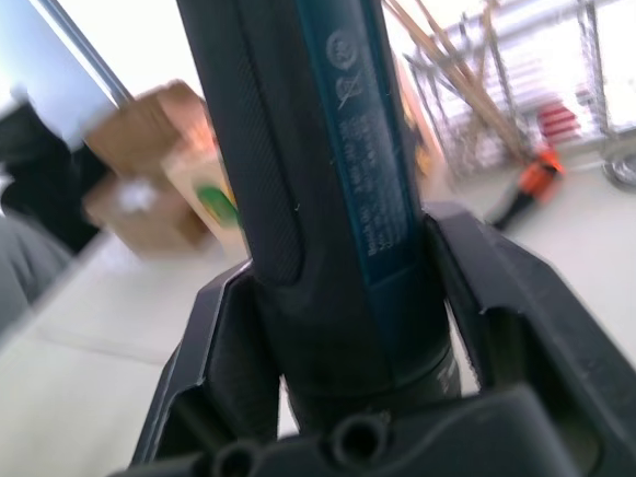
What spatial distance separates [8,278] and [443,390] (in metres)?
1.098

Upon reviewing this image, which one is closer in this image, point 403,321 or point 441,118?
point 403,321

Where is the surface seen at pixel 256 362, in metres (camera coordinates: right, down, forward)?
(-0.011, 0.022, 0.076)

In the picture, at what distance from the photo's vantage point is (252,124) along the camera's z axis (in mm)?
63

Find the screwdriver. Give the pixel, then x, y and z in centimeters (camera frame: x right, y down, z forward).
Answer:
[320, 135], at (0.0, -1.5, 6.2)

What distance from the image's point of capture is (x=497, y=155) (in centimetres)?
38.3

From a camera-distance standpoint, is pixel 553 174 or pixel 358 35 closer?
pixel 358 35

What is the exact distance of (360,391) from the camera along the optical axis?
0.251 feet

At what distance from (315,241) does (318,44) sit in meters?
0.029

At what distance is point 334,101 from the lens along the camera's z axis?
0.062 meters

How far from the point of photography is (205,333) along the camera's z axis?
0.069 m

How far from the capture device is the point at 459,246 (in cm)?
6.8

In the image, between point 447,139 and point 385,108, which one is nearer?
point 385,108

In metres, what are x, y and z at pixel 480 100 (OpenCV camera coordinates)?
(0.134, -0.114, 0.352)

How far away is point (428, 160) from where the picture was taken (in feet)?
1.320

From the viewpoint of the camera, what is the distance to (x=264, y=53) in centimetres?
6.0

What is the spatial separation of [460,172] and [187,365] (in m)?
0.376

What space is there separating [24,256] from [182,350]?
1.106 metres
